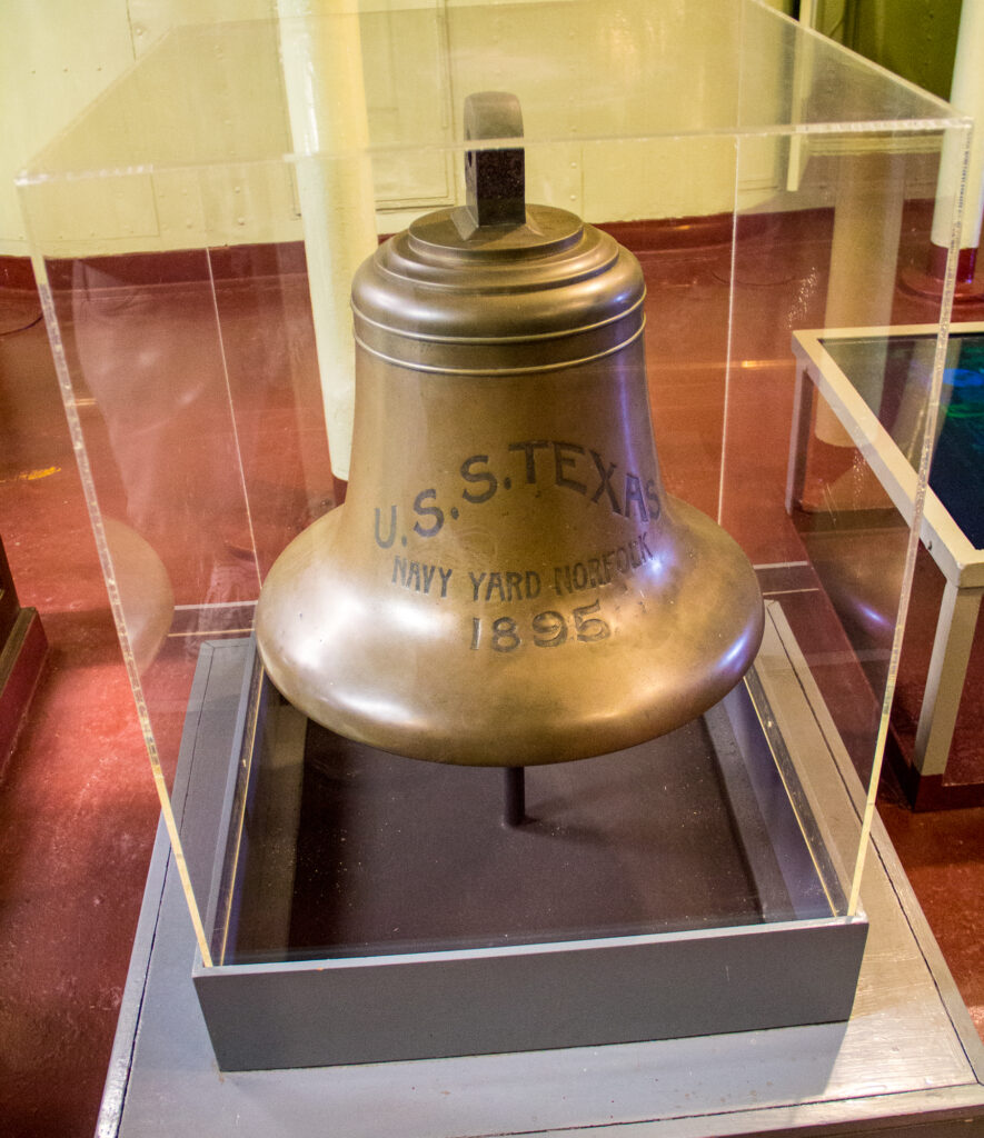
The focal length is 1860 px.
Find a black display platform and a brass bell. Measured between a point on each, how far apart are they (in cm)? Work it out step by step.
Black display platform: pixel (500, 902), depth ≈ 198.2 cm
Brass bell: pixel (507, 503), depth ≈ 156.8 cm
Gap in the image plane ≈ 41.2 cm
Depth gap = 198.2 - 156.8 = 41.4 cm
Total distance = sqrt(gap in the image plane^2 + depth gap^2) = sqrt(41.2^2 + 41.4^2) = 58.4 cm
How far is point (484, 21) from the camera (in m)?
1.85
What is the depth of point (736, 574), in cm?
173.6
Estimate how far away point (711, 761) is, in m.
2.21
